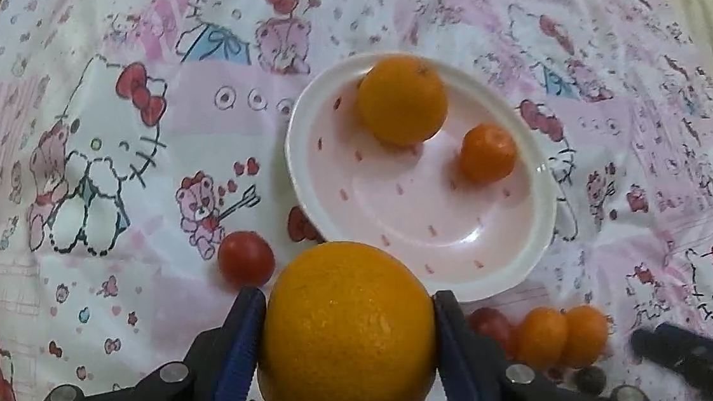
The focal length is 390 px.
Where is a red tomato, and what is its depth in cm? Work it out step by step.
Location: (246, 260)
Opposite edges: (217, 262), (274, 256)
Size in the image = sqrt((274 - 217)**2 + (262 - 256)**2) = 57 px
Physical size ~ 3.1 cm
Depth = focal length * physical size / size in the image = 390 * 3.1 / 57 = 21.2 cm
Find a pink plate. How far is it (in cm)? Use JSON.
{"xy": [468, 239], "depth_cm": 26.3}
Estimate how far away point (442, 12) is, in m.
0.35
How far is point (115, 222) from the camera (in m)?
0.19
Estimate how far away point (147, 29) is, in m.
0.25
